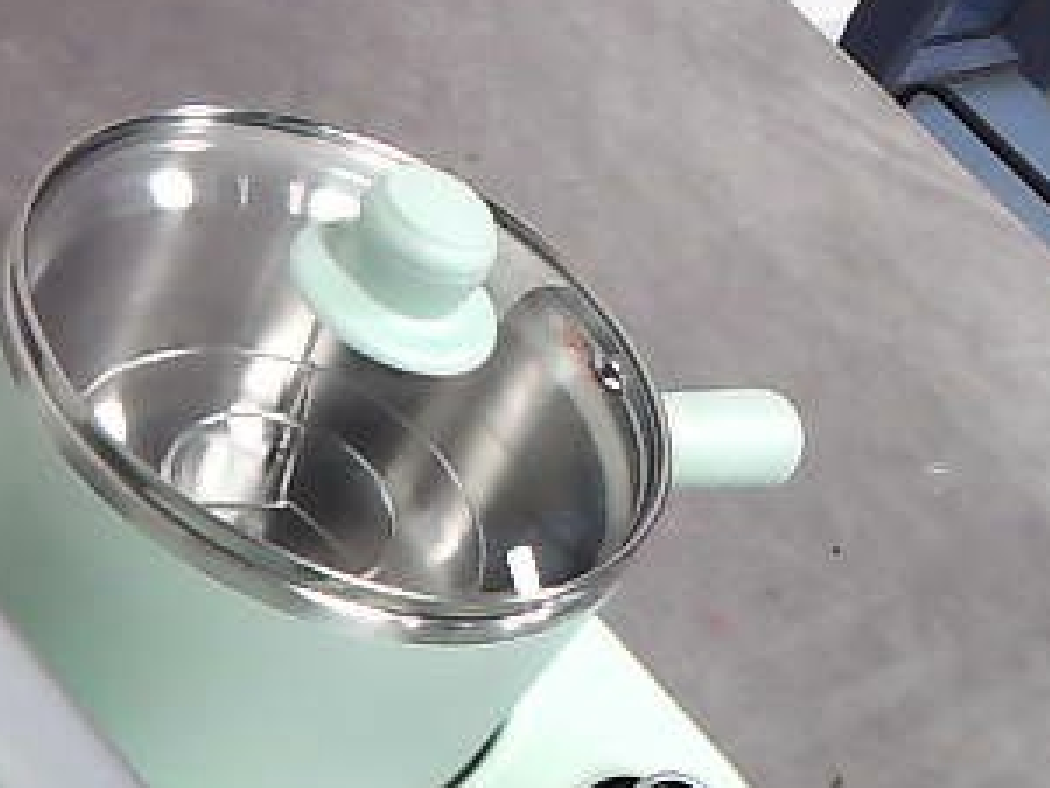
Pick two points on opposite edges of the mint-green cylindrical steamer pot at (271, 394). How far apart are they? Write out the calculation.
Actual span ≈ 15.8 cm
Edges: (63, 156), (538, 670)
Apparent span = √((538 - 63)² + (670 - 156)²) = 700 px
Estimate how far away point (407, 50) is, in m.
0.751
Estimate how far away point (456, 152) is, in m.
0.719
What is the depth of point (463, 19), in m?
0.796
